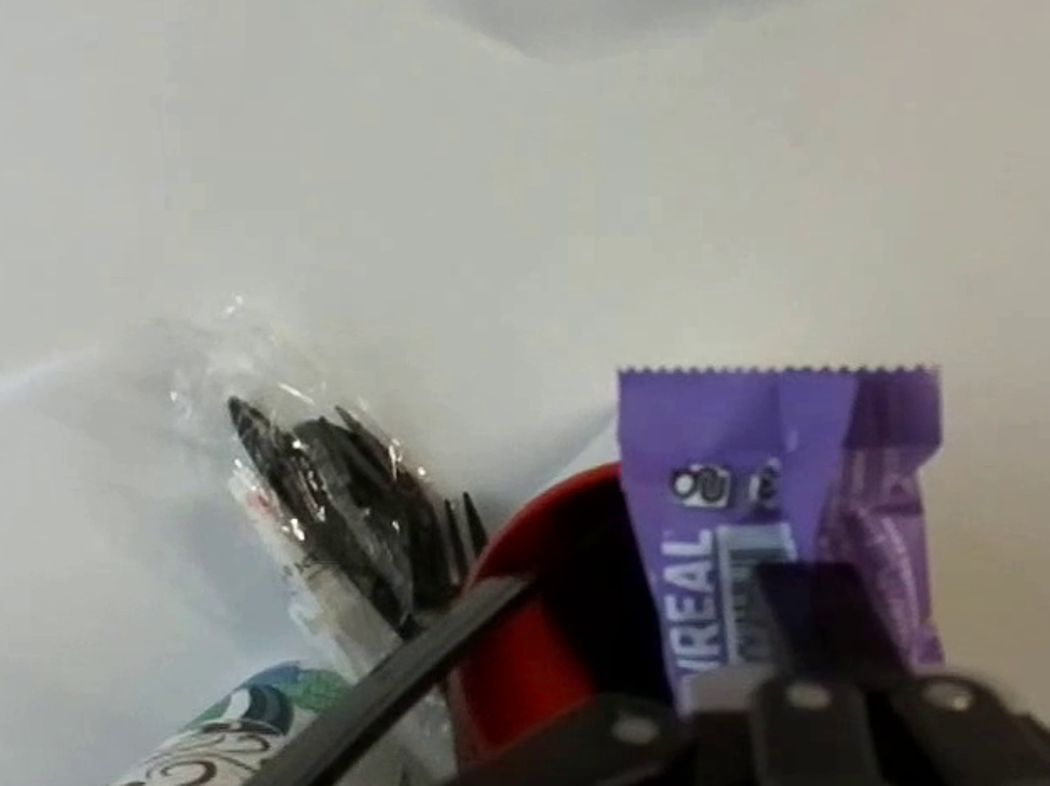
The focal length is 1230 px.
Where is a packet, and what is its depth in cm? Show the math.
Location: (773, 455)
Endpoints: (636, 533), (923, 531)
Span in the image = √((923 − 636)² + (533 − 531)²) = 287 px
Real span ≈ 3.9 cm
Depth = focal length × real span / span in the image = 1230 × 3.9 / 287 = 16.7 cm
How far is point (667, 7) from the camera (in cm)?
29.6
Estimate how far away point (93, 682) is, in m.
0.38
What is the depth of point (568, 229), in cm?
31.7
